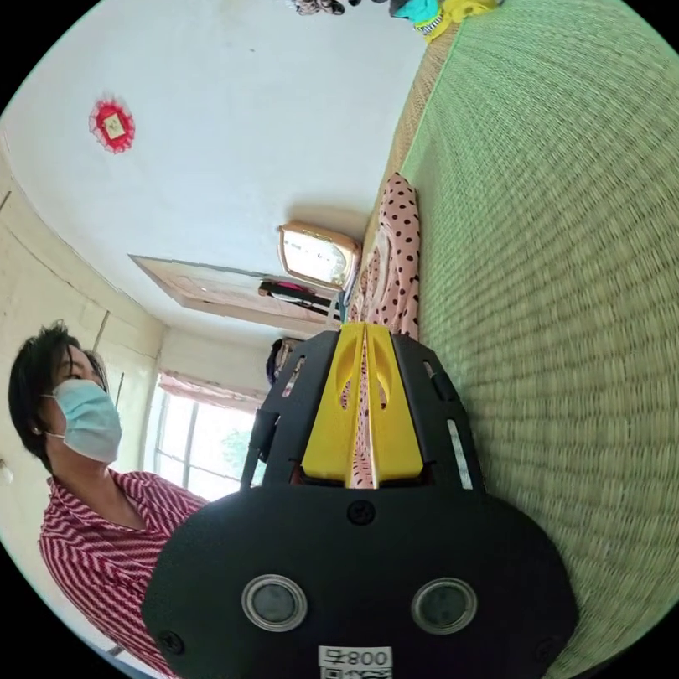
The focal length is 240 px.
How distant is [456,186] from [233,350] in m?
3.561

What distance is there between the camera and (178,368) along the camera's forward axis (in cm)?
313.6

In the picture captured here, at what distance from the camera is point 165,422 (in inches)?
123.41

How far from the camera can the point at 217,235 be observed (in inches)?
45.39

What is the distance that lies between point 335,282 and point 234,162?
788 millimetres

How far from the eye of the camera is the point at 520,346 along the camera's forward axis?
0.271 ft

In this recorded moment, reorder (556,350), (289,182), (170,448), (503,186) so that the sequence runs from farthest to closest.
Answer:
(170,448), (289,182), (503,186), (556,350)

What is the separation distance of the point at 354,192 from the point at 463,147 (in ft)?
2.488

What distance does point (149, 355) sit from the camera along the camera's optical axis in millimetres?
2947

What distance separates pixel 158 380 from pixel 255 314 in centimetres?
222.9

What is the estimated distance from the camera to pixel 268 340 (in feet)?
9.707

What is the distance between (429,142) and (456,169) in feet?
0.467

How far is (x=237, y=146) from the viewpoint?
2.066 feet

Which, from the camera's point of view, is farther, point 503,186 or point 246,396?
point 246,396

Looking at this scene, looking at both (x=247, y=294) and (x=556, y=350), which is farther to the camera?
(x=247, y=294)

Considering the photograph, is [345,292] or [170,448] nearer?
[345,292]

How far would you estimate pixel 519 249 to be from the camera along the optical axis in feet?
0.288

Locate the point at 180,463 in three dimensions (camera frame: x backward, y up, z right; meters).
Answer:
(-3.008, -1.960, -2.572)

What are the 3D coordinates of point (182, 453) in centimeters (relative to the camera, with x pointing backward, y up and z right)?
(-305.9, -179.5, -253.3)

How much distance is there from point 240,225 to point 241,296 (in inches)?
39.45

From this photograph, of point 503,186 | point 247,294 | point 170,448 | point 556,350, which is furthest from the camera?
point 170,448

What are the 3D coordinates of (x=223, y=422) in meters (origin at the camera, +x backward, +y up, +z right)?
(-3.202, -1.243, -1.759)

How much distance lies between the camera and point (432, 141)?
9.00 inches
